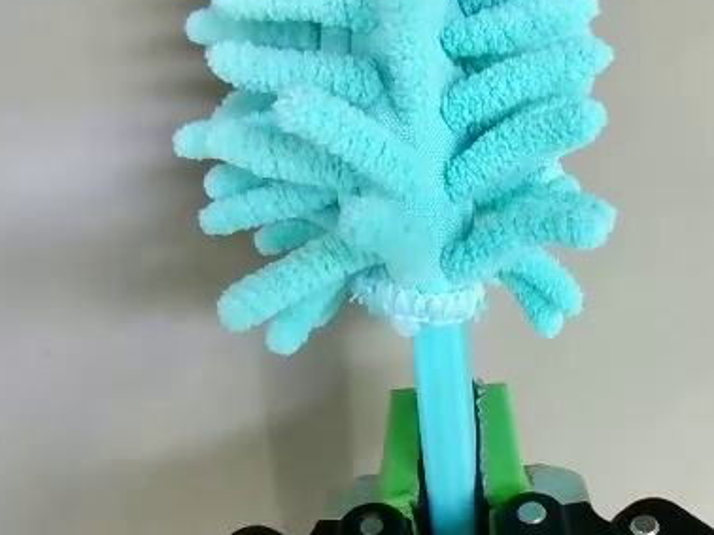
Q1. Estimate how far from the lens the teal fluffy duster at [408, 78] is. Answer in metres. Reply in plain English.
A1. The teal fluffy duster at [408, 78] appears at a camera distance of 0.098 metres.

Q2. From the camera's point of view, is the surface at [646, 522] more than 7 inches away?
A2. no

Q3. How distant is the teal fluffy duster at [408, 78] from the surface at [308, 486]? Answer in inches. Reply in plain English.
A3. From the surface at [308, 486] to the teal fluffy duster at [408, 78] it is 4.6 inches.

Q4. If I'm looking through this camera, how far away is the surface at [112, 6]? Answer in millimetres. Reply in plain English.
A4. The camera sees the surface at [112, 6] at a depth of 157 millimetres.

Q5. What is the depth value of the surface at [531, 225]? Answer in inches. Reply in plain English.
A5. The surface at [531, 225] lies at roughly 4.0 inches from the camera.

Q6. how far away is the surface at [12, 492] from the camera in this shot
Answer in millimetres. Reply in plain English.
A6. The surface at [12, 492] has a depth from the camera of 144 millimetres.

